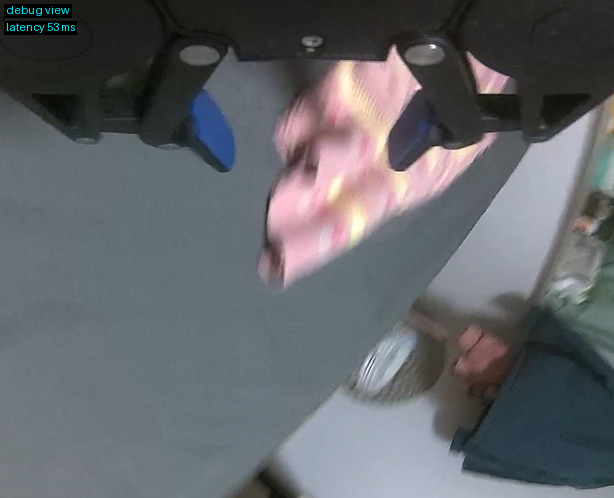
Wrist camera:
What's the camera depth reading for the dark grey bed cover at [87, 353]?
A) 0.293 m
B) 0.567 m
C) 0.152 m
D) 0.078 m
C
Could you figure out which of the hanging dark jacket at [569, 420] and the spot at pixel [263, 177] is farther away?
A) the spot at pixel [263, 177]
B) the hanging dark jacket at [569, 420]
B
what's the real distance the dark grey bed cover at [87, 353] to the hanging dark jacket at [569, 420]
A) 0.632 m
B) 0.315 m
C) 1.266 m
C
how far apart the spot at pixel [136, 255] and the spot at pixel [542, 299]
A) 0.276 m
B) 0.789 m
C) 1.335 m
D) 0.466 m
C
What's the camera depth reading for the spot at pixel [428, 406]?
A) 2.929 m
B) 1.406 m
B
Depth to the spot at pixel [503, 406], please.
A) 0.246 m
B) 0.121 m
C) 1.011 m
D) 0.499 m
C
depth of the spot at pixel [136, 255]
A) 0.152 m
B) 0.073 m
A
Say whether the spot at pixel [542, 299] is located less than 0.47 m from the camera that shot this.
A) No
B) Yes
A
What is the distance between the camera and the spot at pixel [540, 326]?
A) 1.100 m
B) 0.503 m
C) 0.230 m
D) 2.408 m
A
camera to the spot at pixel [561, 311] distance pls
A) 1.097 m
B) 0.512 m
A
